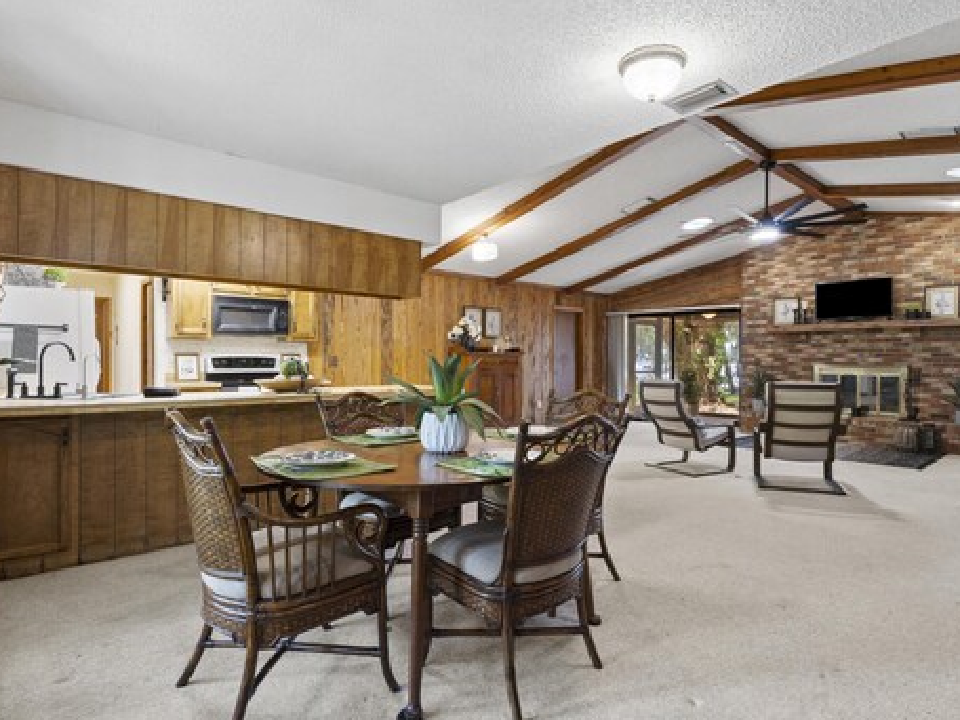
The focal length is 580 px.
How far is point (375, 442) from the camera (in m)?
2.688
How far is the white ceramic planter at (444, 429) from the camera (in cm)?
238.7
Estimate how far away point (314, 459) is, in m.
2.186
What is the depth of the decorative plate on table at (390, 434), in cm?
280.3
